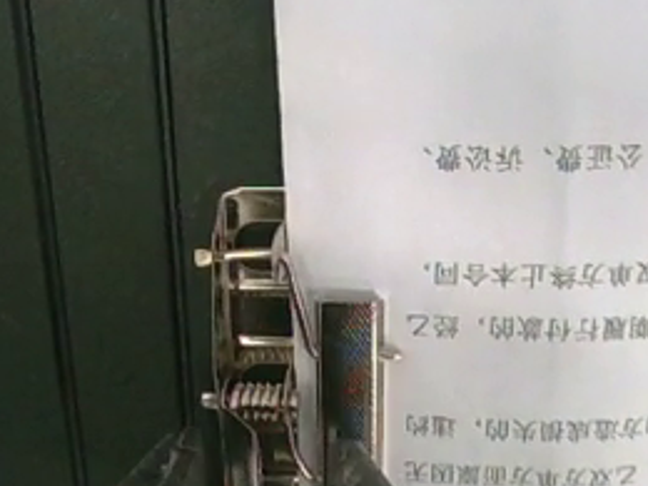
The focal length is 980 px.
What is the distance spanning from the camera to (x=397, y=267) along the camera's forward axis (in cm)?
14.9

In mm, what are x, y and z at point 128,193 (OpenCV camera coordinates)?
(-30, -7, 149)

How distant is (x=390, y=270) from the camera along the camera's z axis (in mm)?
149

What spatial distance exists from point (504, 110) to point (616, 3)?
0.067 ft

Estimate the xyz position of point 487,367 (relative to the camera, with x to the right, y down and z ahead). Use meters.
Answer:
(0.026, 0.020, 0.154)

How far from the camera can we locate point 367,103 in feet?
0.46

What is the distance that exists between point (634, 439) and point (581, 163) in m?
0.05

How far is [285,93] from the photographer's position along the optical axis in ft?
0.46

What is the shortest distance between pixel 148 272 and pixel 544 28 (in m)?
0.07

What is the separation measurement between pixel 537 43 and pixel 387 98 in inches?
0.86

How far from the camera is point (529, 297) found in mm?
150

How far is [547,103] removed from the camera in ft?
0.47

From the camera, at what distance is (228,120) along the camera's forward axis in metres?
0.15

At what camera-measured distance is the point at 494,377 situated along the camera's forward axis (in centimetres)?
15.4

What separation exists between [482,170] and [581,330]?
0.098 ft

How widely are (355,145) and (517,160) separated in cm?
2.4

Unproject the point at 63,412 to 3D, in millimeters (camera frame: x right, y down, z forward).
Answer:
(-43, 28, 160)

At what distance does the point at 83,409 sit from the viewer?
0.525 ft
